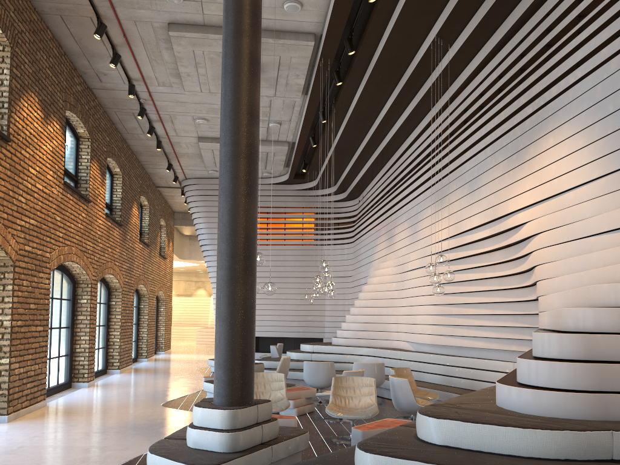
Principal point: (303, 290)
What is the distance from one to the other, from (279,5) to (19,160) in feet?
14.4

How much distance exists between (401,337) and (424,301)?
4.93 ft

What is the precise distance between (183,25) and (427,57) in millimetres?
3861

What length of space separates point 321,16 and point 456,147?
9.63 feet

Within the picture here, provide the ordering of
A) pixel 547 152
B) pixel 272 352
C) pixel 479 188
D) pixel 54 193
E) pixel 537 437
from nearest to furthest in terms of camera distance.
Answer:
pixel 537 437 → pixel 547 152 → pixel 479 188 → pixel 54 193 → pixel 272 352

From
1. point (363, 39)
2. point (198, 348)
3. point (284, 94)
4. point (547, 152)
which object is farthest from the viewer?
point (198, 348)

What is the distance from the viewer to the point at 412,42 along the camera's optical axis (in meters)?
8.18

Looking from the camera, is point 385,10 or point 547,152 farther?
point 385,10

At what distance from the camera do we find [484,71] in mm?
7757

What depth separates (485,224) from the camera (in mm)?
7579

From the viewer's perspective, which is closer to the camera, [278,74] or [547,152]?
[547,152]

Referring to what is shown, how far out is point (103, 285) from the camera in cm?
1357

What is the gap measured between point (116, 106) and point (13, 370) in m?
6.68

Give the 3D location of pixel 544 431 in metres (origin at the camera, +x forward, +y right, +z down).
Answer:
(3.00, 1.35, 0.79)

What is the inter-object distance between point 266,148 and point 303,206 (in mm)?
3877

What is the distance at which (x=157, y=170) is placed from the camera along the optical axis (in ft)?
55.5

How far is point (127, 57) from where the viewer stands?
377 inches

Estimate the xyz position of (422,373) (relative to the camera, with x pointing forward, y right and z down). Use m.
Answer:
(9.94, 2.21, 1.56)

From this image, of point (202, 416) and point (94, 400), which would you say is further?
point (94, 400)

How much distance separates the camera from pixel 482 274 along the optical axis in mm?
8088

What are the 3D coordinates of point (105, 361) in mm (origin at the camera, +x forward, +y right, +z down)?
(13803, -5139, 1849)

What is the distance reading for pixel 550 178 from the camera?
5.84 m

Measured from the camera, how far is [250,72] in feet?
16.4
